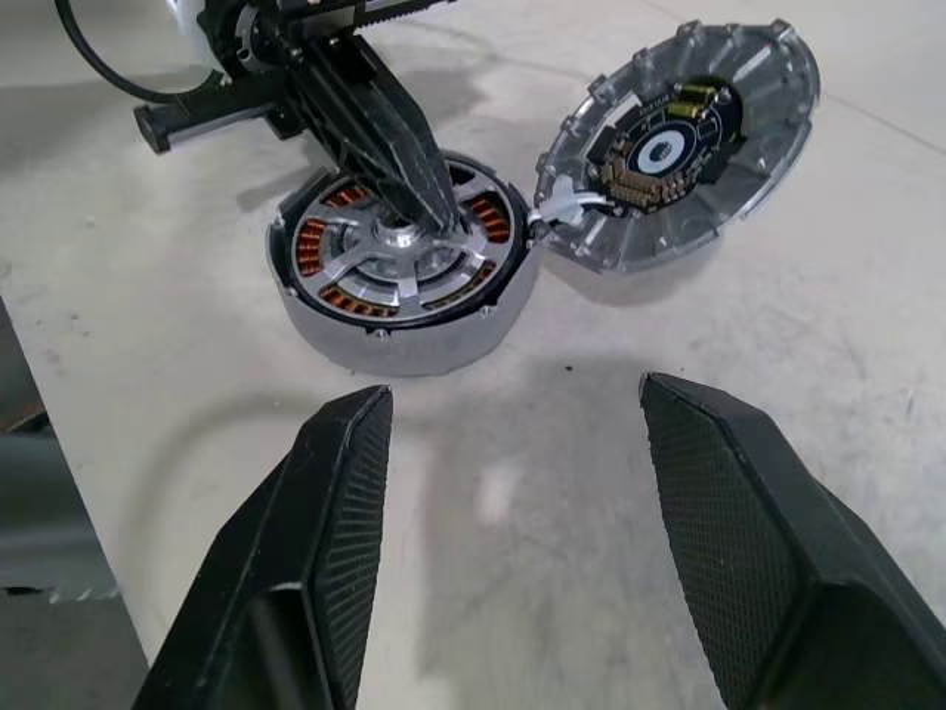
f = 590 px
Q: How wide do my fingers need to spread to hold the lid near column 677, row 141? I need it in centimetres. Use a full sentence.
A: The estimated width of the lid near column 677, row 141 is 5.6 cm.
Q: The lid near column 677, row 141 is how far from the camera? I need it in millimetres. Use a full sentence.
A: Along the camera's viewing axis, the lid near column 677, row 141 is 175 mm out.
